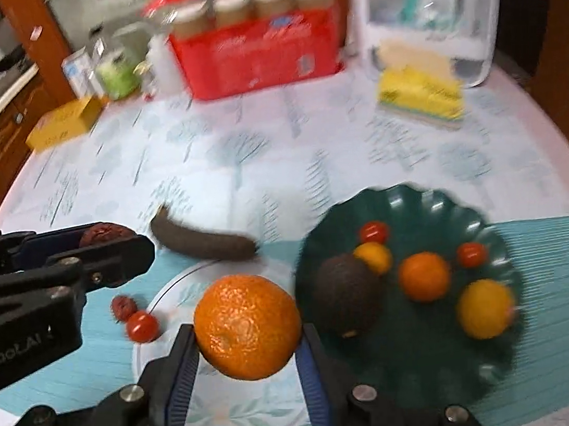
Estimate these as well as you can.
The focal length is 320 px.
When the cherry tomato near x=142, y=327 is dragged toward the photo's centre, which side of it trails, left or right?
left

With depth measured from the camera, does `depth(the cherry tomato near x=142, y=327) > depth(the orange near x=246, y=322)` hold?
yes

From the camera's view, a person staring at the orange near x=246, y=322 hears 'look at the cherry tomato near x=142, y=327'. Which way do they turn, right or left?
left

Subtracting the camera distance of the cherry tomato near x=142, y=327 from that of the orange near x=246, y=322, is the result positive or negative?
negative

If the robot grabbed at the view's centre and missed the plate near x=417, y=355, which way should the next attempt move, right or left?
right

